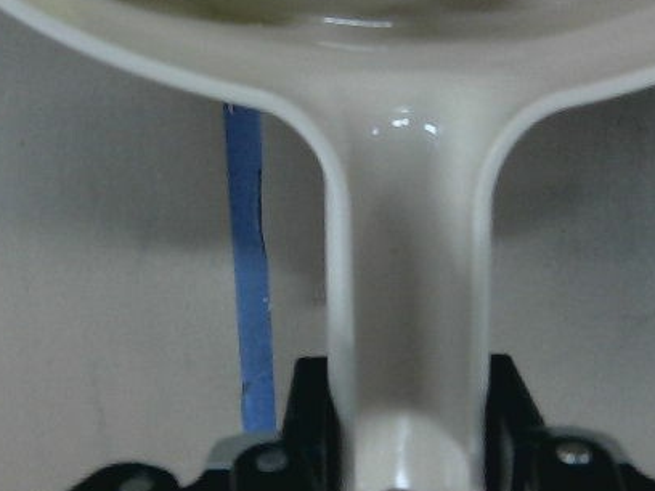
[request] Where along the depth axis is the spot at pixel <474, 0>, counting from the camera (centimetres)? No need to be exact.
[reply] 18 centimetres
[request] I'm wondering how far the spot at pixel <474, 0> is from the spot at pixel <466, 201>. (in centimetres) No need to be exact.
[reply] 6 centimetres
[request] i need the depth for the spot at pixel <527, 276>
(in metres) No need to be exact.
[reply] 0.22 metres
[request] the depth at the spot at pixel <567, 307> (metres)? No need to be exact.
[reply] 0.22 metres
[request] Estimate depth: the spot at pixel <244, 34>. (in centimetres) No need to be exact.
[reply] 17 centimetres
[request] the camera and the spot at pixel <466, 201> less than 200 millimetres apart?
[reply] yes
